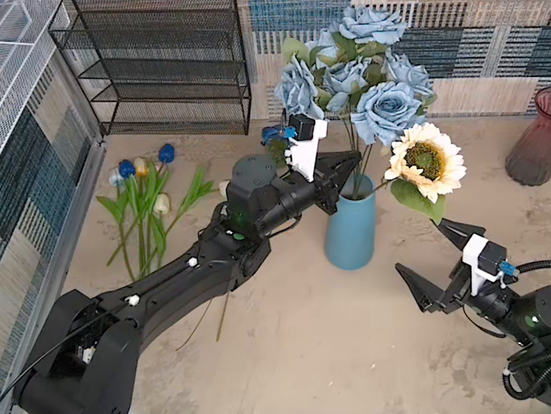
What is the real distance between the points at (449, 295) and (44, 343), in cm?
48.6
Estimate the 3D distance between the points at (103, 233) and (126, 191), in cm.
10.1
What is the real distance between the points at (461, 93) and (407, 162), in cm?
69.6
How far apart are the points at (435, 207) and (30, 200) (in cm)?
80.3
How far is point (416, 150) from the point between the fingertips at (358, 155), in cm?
16.6
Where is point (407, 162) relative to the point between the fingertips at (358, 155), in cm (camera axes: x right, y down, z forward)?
4.6, 1.4, -16.2
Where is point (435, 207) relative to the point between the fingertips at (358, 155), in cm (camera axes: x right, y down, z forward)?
8.5, 7.2, -14.2
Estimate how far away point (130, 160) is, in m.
1.114
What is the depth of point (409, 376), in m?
0.854
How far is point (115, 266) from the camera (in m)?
0.984
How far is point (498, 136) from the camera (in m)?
1.232
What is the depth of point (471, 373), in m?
0.851
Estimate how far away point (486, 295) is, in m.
0.670
